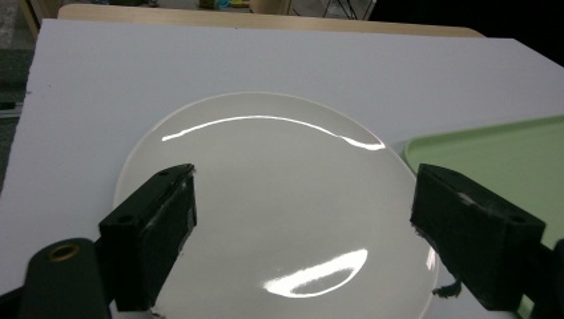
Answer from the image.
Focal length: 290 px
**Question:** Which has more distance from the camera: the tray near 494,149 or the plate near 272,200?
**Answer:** tray

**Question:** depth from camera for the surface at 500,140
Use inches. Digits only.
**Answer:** 12.4

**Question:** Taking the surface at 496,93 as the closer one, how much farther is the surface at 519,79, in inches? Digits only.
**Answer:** 2.8

